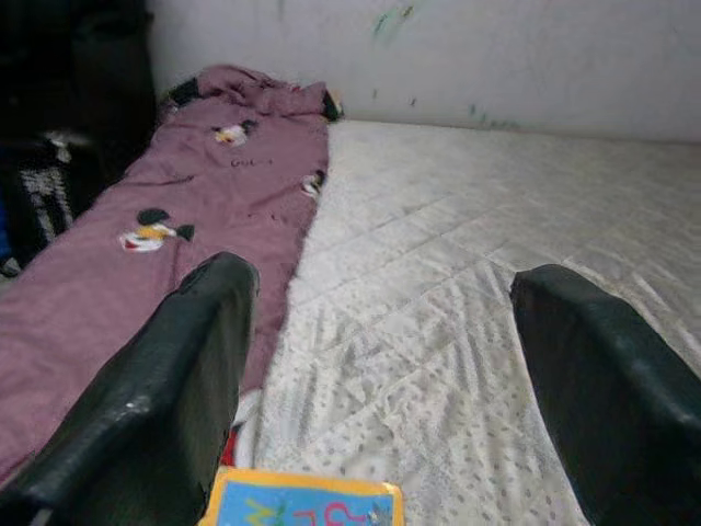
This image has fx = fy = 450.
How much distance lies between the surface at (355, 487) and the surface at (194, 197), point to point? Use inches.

Somewhere around 24.3 inches.

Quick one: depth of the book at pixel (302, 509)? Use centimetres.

The camera is 39.7 centimetres from the book at pixel (302, 509).

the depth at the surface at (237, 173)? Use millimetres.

919 millimetres or so.

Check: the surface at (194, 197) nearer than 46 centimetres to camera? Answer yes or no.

No

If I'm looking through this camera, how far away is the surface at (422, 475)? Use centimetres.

44.0 centimetres.

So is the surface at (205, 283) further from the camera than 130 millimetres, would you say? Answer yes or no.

No

